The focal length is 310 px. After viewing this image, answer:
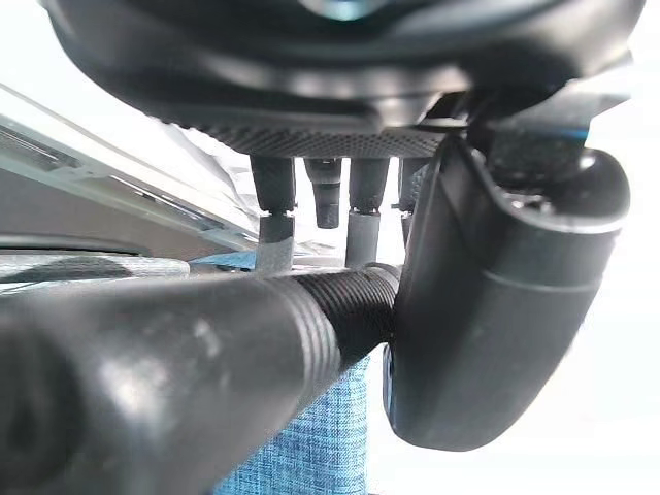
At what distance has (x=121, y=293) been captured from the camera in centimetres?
5.7

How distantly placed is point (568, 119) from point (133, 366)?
0.08m

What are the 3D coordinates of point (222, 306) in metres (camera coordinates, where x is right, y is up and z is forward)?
(-0.025, -0.010, 0.064)

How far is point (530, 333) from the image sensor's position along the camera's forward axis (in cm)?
6.1

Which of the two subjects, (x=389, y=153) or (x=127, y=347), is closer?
(x=127, y=347)

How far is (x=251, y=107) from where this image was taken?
62 mm

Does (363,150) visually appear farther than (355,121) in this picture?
Yes

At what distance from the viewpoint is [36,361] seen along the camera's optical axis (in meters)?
0.05

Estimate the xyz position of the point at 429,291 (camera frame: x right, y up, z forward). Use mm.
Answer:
(18, -7, 66)

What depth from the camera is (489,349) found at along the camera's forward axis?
0.212 feet

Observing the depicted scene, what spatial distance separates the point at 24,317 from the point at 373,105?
0.231 feet

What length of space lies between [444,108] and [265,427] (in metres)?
0.08

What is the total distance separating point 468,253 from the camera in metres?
0.06

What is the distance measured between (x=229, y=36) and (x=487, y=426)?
0.10 meters

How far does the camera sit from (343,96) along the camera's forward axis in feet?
0.20

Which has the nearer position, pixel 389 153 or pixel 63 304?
pixel 63 304

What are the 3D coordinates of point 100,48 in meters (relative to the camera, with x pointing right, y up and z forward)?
(-0.042, 0.036, 0.054)

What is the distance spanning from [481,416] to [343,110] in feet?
0.25

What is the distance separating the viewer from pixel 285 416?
0.232 feet

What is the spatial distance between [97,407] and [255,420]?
2.8 centimetres

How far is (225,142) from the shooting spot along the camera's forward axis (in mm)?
89
